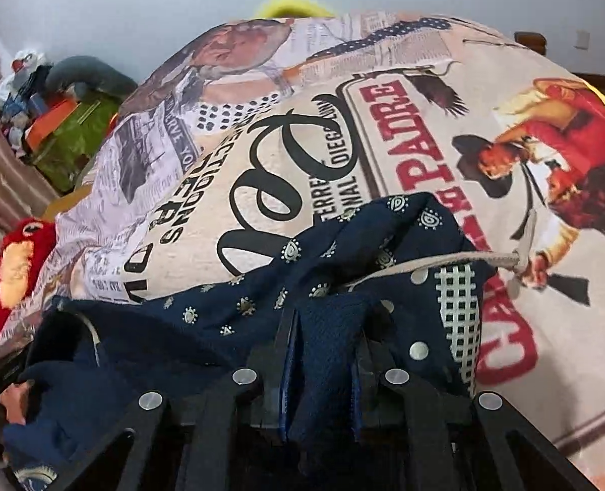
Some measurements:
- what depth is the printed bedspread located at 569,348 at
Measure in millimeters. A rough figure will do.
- 104 mm
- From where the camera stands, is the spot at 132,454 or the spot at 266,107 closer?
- the spot at 132,454
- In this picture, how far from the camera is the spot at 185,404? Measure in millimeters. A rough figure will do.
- 72 mm
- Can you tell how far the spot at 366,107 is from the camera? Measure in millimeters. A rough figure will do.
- 233 mm
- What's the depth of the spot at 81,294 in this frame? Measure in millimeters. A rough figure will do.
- 308 mm
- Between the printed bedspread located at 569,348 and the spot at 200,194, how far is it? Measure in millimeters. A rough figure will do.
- 269 mm
